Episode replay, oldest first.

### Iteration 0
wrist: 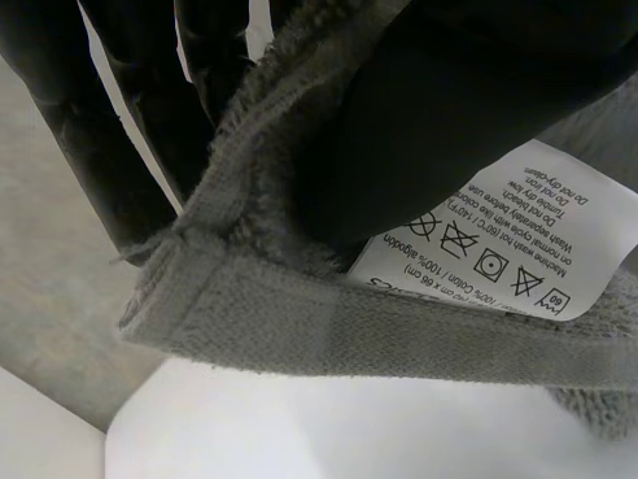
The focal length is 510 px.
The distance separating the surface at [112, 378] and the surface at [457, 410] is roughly 540 millimeters.

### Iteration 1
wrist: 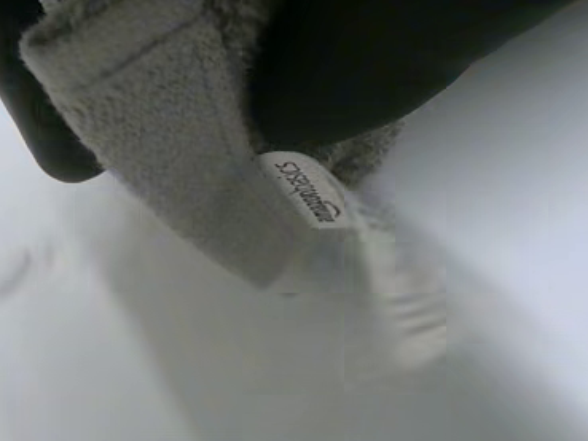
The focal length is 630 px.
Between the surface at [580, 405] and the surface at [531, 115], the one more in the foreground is the surface at [580, 405].

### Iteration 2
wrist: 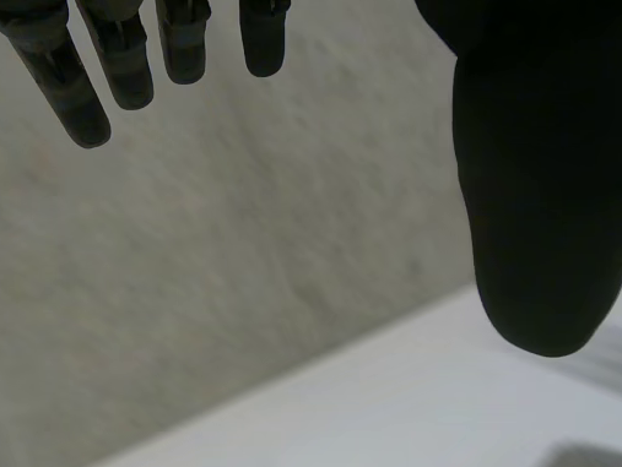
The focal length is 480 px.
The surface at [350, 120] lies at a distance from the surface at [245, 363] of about 400 millimeters.
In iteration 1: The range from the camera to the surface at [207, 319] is 182 millimeters.
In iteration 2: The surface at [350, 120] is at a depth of 749 millimeters.
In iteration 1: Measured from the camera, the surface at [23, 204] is 230 millimeters away.
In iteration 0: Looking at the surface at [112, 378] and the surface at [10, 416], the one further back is the surface at [112, 378].
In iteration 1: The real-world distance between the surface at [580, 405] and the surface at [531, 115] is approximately 77 millimeters.
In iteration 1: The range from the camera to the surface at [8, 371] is 196 millimeters.
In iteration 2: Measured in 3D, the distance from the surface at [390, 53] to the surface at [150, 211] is 439 millimeters.
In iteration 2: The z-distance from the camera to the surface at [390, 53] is 767 millimeters.
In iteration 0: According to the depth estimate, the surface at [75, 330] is 675 millimeters from the camera.
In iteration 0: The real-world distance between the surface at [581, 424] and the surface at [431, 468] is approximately 96 millimeters.
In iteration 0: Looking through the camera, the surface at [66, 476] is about 564 millimeters away.
